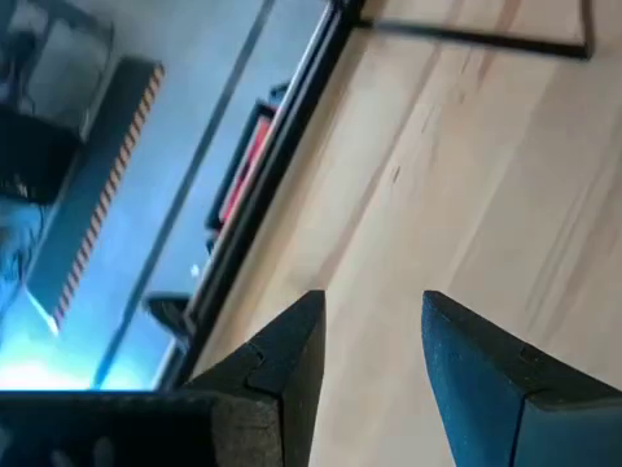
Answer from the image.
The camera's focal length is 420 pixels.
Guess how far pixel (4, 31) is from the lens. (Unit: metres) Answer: 2.41 metres.
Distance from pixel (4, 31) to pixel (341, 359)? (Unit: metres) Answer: 2.95 metres.
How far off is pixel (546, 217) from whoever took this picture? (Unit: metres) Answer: 0.26 metres.
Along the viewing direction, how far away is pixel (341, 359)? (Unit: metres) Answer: 0.32 metres.
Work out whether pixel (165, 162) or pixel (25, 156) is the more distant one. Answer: Pixel (25, 156).
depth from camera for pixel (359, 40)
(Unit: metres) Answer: 0.38 metres.
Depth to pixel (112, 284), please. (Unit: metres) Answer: 2.13 metres.
